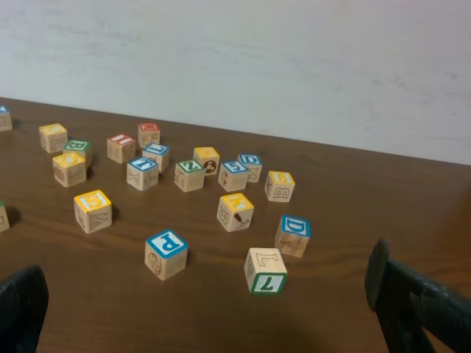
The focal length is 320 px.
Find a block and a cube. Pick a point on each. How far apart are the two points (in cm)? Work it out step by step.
Block: at (166, 246), depth ≈ 29.6 cm
Cube: at (264, 266), depth ≈ 29.0 cm
Difference in the image plane ≈ 9.2 cm
Depth difference = 29.6 - 29.0 = 0.6 cm
Total distance = √(difference in the image plane² + depth difference²) = √(9.2² + 0.6²) = 9.2 cm
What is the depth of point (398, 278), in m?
0.08
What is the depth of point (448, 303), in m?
0.07
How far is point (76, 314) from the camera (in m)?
0.26
